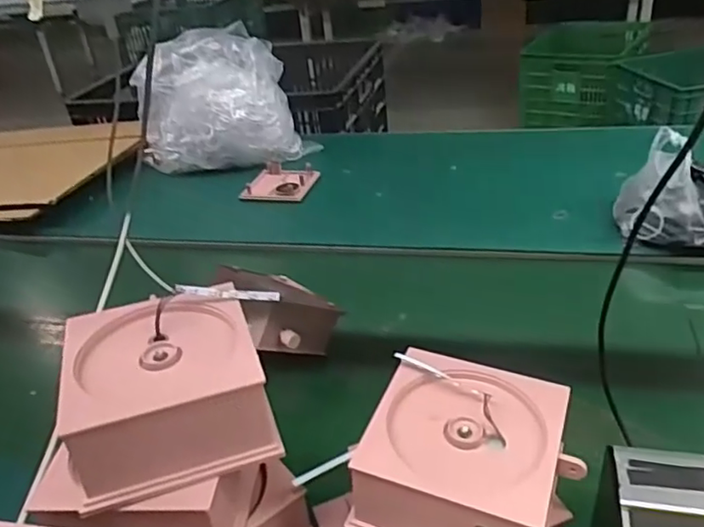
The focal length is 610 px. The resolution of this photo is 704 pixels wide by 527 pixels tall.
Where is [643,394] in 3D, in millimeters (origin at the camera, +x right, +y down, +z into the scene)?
(332, 150, 697)

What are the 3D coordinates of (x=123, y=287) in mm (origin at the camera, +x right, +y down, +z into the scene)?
(-182, 19, 488)

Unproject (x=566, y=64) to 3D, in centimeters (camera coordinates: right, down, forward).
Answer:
(85.0, -79.0, 242.6)

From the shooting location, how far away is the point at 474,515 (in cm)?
31.7

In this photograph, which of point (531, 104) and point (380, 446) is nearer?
point (380, 446)

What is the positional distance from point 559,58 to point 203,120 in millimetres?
1844

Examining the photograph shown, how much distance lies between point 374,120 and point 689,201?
851 millimetres

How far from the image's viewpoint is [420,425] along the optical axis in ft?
1.180

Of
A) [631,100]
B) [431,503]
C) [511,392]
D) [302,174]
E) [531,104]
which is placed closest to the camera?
[431,503]

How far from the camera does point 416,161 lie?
1.031m

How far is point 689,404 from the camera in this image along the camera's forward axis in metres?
0.685

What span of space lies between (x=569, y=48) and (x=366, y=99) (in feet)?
5.033

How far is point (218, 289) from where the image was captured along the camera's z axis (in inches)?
15.17

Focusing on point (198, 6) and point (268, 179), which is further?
point (198, 6)

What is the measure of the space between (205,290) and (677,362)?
0.578 m

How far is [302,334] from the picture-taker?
2.097 ft

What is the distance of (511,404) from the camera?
14.25 inches

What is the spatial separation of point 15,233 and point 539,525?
3.186 feet

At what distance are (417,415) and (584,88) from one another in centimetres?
239.9

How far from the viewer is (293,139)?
1108 mm

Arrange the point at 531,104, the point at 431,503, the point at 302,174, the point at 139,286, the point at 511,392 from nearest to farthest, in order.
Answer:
1. the point at 431,503
2. the point at 511,392
3. the point at 139,286
4. the point at 302,174
5. the point at 531,104

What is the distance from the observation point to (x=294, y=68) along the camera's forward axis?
2297 millimetres
